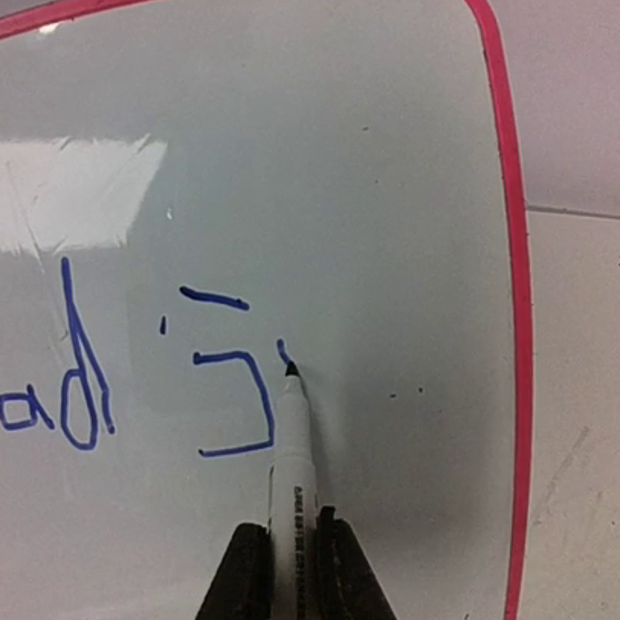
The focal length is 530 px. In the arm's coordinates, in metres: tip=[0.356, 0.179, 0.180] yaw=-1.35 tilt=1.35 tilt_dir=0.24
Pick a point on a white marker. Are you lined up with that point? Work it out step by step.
White marker: pixel (295, 619)
Spot straight below the gripper: (301, 544)
Error right in the image ~ -0.001 m
Error up in the image ~ -0.018 m
Image right, in the arm's axes = (cos(yaw), sin(yaw)) = (cos(-1.35), sin(-1.35)) = (0.219, -0.976)
Image up, in the arm's axes = (-sin(yaw), cos(yaw)) = (0.976, 0.219)
Move = error right * image right + error up * image up = -0.001 * (0.219, -0.976) + (-0.018) * (0.976, 0.219) = (-0.018, -0.003) m
New position = tip + move = (0.356, 0.179) + (-0.018, -0.003) = (0.338, 0.176) m
Length of the move = sqrt((-0.018)**2 + (-0.003)**2) = 0.018 m
Lined up (within 0.02 m)? 0.018 < 0.02, so yes
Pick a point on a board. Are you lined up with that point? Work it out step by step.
Board: pixel (103, 203)
Spot straight below the gripper: (301, 544)
Error right in the image ~ -0.046 m
Error up in the image ~ 0.070 m
Image right, in the arm's axes = (cos(yaw), sin(yaw)) = (cos(-1.35), sin(-1.35)) = (0.219, -0.976)
Image up, in the arm's axes = (-sin(yaw), cos(yaw)) = (0.976, 0.219)
Move = error right * image right + error up * image up = -0.046 * (0.219, -0.976) + 0.070 * (0.976, 0.219) = (0.058, 0.060) m
New position = tip + move = (0.356, 0.179) + (0.058, 0.060) = (0.414, 0.239) m
Length of the move = sqrt(0.058**2 + 0.060**2) = 0.083 m
Lined up (within 0.02 m)? 0.083 >= 0.02, so no
